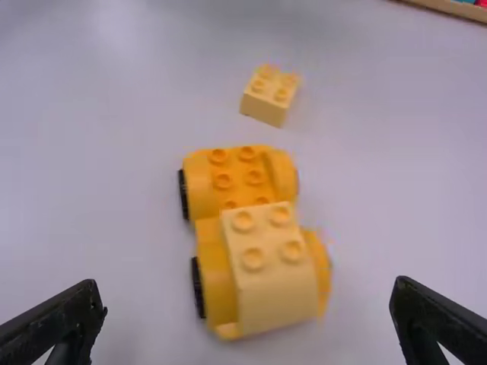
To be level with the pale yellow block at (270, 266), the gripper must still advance 2.0 cm.
